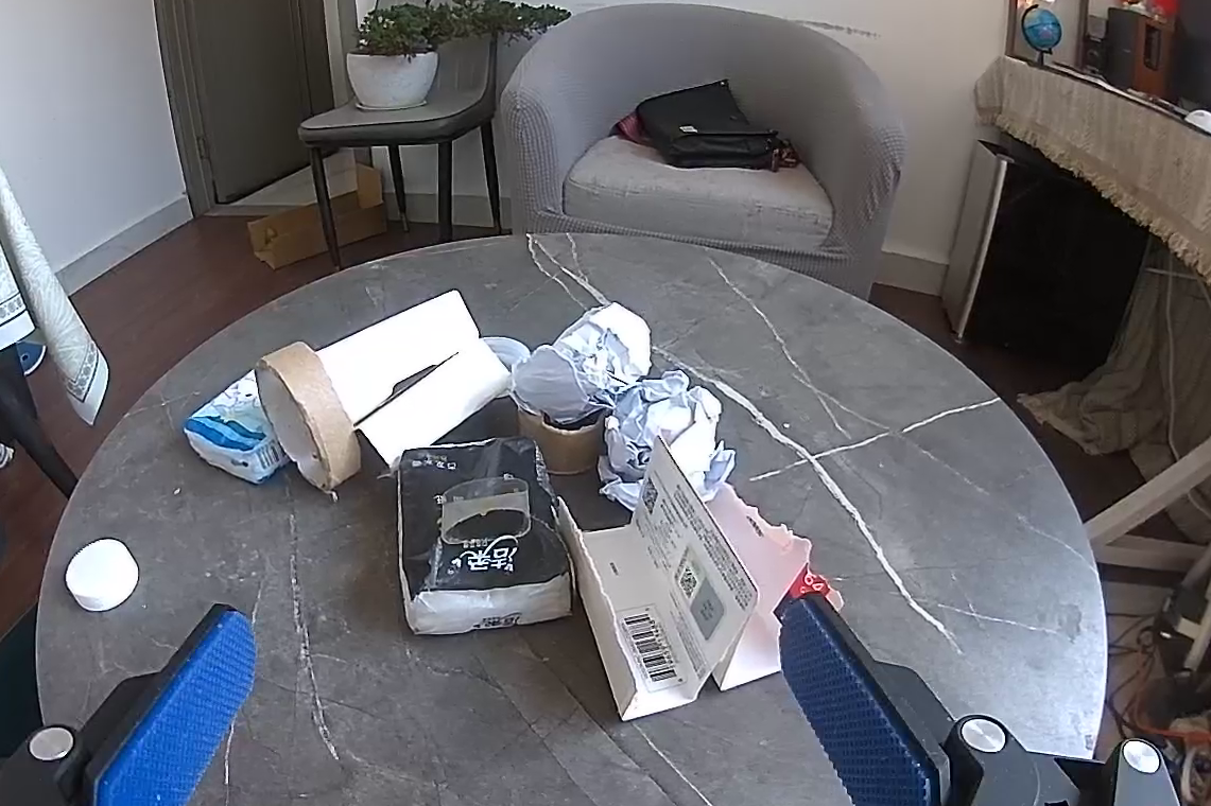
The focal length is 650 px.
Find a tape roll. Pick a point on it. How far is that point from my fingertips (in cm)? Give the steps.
Where the fingertips would meet: pixel (521, 593), depth ~ 12.9 cm
Tape roll: pixel (308, 419), depth ~ 23.5 cm
Ahead = object depth - fingertip depth = 23.5 - 12.9 = 10.6 cm
Right of the fingertips ~ -7.9 cm
Down from the fingertips ~ -3.4 cm
Distance = sqrt(ahead**2 + right**2 + down**2) = sqrt(10.6**2 + (-7.9)**2 + (-3.4)**2) = 13.7 cm
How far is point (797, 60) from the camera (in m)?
1.147
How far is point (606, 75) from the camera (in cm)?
127.7
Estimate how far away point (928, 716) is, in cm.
6.8
